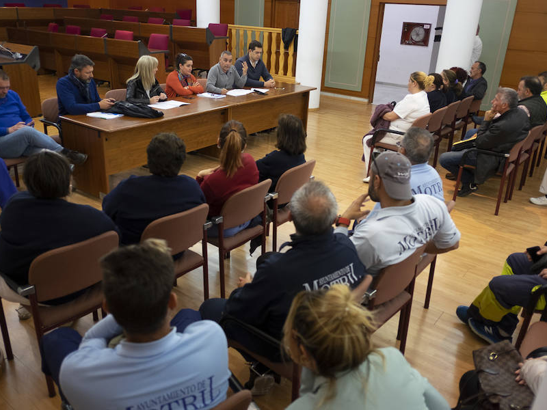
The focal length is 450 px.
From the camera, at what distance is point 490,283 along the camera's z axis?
8.78ft

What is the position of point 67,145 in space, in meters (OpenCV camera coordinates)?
(-2.08, -0.60, 4.50)

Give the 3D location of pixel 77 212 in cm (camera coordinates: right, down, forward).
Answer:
(-93, 3, 212)

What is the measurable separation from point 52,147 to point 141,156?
831mm

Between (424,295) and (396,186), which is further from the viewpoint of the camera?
(424,295)

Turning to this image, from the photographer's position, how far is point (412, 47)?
437 inches

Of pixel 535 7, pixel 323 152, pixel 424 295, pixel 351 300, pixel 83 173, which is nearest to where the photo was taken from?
pixel 351 300

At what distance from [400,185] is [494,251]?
2.25 metres

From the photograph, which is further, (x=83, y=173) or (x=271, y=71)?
(x=271, y=71)

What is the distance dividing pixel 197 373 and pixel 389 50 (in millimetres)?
11621

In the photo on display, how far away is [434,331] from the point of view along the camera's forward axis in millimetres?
2920

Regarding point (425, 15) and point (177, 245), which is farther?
point (425, 15)

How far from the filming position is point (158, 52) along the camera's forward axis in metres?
8.50

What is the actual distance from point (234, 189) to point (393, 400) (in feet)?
6.53

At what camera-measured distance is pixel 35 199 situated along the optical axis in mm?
2086

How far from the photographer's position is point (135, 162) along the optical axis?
4605 mm

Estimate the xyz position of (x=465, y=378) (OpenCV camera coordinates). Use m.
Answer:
(0.88, 0.79, 2.08)

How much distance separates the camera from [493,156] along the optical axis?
15.5 feet

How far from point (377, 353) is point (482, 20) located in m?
8.64

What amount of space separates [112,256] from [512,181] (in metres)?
4.80

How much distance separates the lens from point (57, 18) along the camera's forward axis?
11.7 metres

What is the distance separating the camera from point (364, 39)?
31.0 feet

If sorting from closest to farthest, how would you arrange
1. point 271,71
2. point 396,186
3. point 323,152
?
point 396,186, point 323,152, point 271,71
